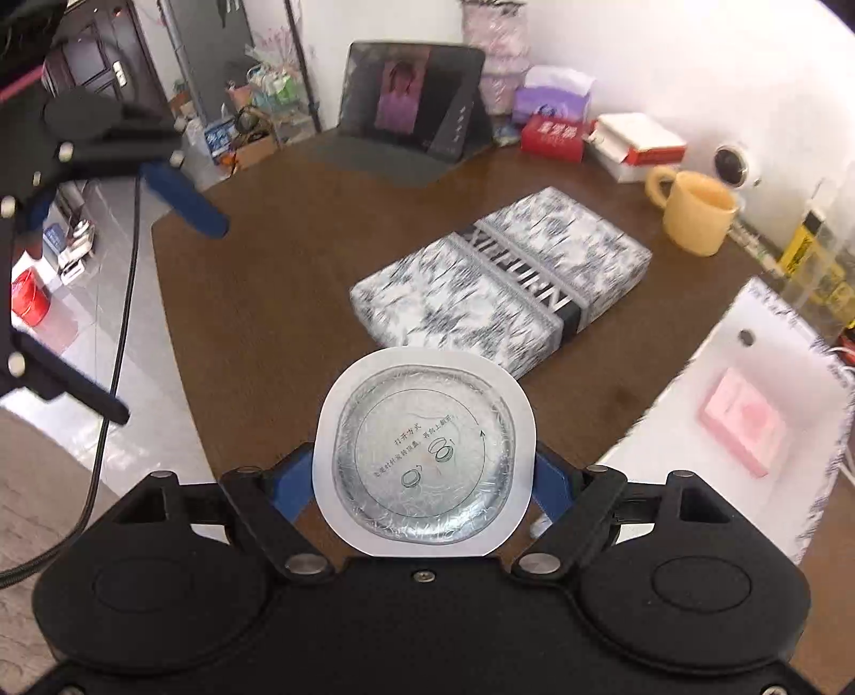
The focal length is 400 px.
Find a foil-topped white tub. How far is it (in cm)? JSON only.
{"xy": [425, 452], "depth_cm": 12.5}
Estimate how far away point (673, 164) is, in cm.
36.1
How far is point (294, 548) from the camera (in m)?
0.058
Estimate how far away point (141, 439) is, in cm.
87.4
